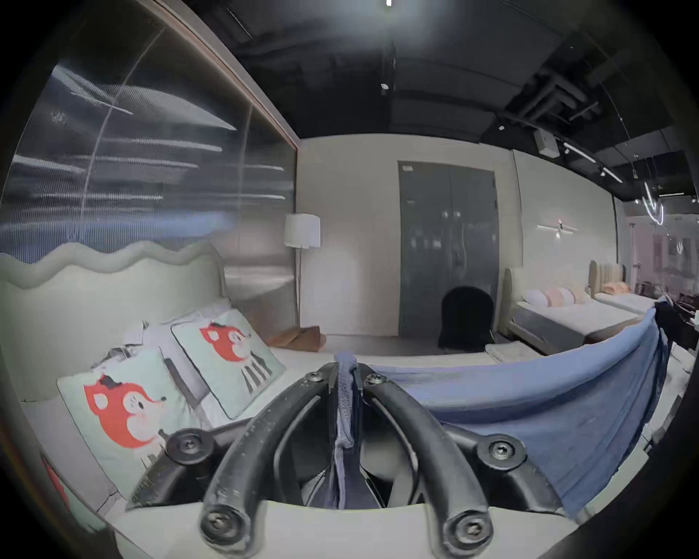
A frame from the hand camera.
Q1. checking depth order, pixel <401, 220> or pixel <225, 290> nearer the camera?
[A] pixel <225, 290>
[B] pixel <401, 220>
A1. A

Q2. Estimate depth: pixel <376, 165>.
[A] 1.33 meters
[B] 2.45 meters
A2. B

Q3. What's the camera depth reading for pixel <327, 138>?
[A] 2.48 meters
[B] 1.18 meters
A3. A

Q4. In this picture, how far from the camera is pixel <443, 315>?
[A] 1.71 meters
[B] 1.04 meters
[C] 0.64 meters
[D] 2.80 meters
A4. A

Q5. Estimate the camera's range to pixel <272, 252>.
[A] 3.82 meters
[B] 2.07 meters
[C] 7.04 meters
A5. B

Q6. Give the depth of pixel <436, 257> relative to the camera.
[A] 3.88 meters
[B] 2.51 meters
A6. B

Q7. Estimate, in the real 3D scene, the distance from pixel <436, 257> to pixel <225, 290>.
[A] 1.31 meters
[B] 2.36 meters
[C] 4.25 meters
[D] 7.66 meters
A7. B

